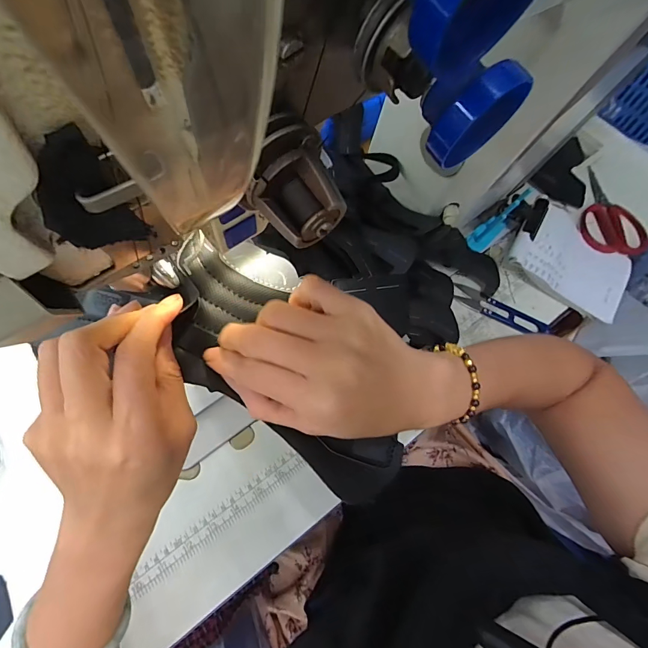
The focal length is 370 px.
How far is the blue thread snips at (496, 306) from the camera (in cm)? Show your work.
Opposite edges: (454, 285), (550, 332)
Physical size ≈ 12.8 cm
Apparent size = sqrt((550 - 454)^2 + (332 - 285)^2) = 107 px
Distance from the camera = focal length * physical size / apparent size = 370 * 12.8 / 107 = 44.3 cm
